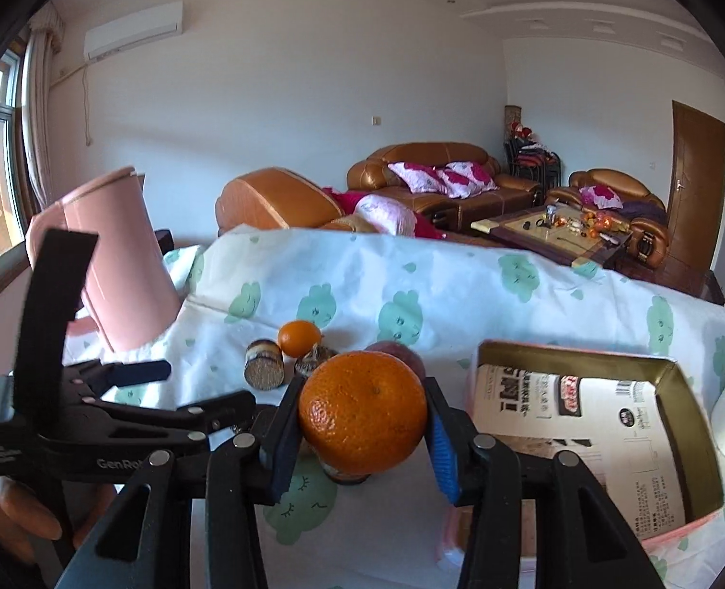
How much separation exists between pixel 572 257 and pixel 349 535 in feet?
4.876

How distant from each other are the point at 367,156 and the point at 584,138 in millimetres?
3108

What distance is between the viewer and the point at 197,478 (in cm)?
6.0

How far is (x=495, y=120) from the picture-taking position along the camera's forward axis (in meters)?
3.427

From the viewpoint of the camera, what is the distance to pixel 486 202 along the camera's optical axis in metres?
2.324

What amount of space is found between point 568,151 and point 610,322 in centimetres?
440.8

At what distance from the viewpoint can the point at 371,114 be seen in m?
2.482

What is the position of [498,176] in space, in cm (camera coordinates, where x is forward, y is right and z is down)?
(308.4, 163.4, -143.5)

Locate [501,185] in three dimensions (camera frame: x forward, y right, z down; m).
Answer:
(2.946, 1.592, -1.265)

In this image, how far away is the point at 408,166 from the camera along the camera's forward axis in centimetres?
235.1

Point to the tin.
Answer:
(670,376)

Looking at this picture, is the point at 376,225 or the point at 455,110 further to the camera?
the point at 455,110

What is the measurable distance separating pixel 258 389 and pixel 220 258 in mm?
215

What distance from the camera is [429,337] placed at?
0.266m

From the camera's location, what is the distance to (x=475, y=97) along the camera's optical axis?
3096 millimetres

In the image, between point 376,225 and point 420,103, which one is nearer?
point 376,225

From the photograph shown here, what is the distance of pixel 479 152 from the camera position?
3109mm

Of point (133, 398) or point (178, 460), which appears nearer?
point (178, 460)
